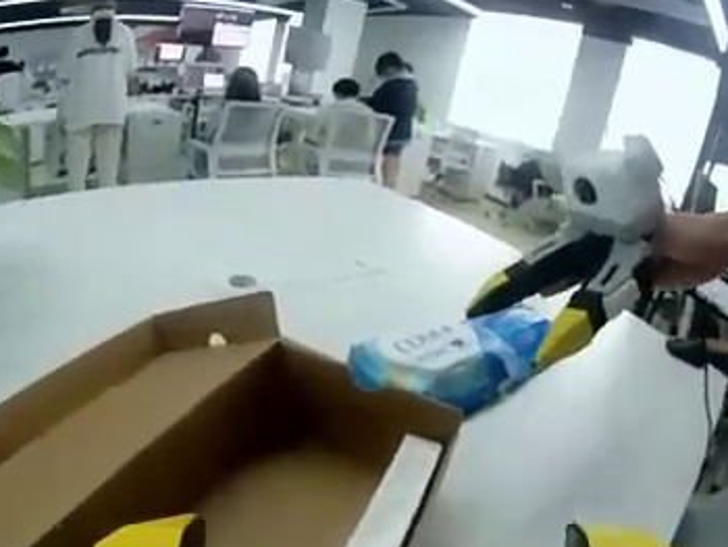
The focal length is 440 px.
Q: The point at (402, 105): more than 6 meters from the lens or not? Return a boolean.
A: False
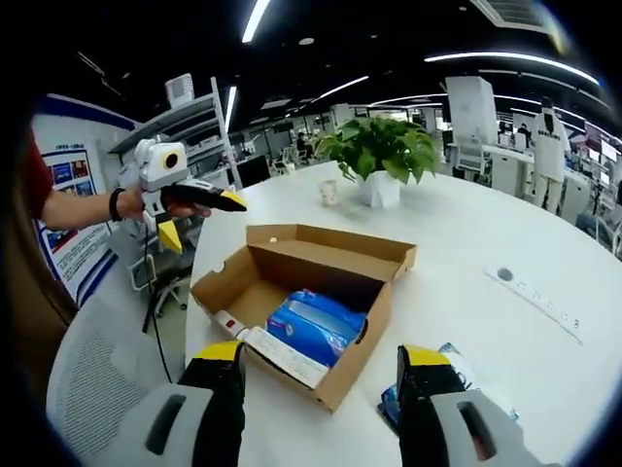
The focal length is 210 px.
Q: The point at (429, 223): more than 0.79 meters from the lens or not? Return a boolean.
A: False
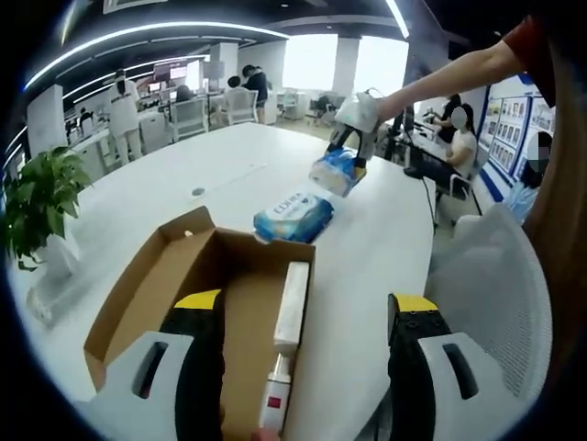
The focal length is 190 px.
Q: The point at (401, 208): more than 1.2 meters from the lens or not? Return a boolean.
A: False
